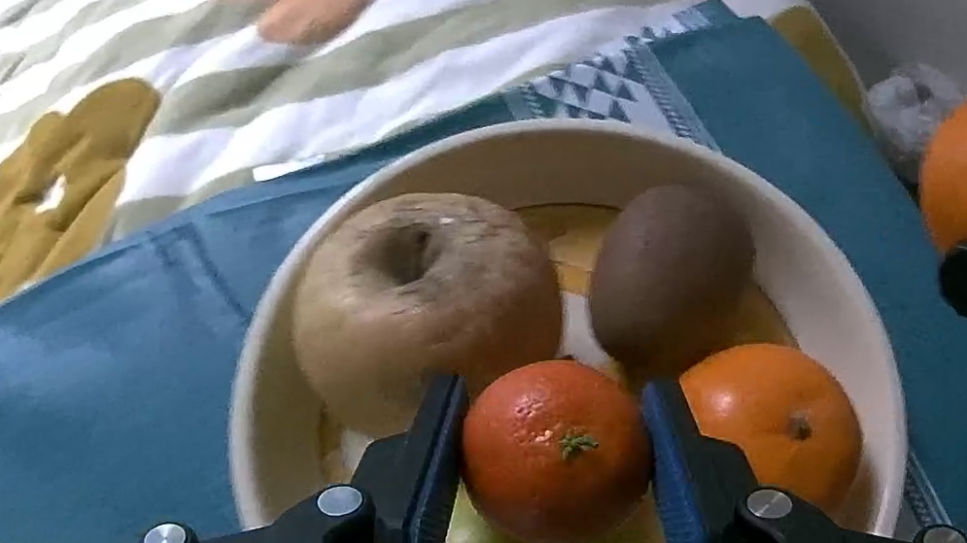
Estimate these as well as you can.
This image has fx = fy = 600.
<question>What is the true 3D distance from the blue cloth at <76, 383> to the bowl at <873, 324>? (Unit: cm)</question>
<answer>29.2 cm.</answer>
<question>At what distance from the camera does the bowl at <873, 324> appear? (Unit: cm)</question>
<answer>16.8 cm.</answer>
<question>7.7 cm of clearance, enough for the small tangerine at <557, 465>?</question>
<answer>Yep.</answer>
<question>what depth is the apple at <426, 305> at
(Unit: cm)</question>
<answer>13.0 cm.</answer>
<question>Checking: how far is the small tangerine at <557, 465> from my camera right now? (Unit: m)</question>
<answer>0.091 m.</answer>
